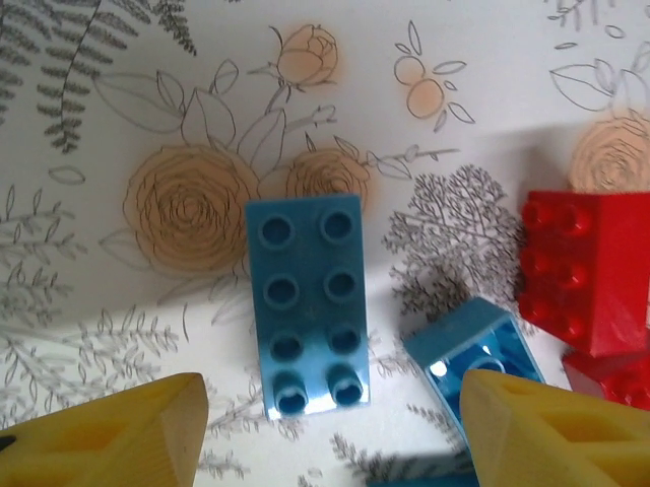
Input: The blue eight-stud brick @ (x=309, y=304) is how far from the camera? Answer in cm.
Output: ~10.9 centimeters
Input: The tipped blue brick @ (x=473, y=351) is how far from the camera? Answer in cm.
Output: ~12.1 centimeters
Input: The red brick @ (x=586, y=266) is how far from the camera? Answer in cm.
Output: ~11.4 centimeters
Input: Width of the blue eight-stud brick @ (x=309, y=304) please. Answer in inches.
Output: ~1.2 inches
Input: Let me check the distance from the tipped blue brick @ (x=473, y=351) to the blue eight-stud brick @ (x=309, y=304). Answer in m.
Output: ~0.054 meters
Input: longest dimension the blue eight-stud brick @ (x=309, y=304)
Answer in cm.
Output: ~6.2 centimeters
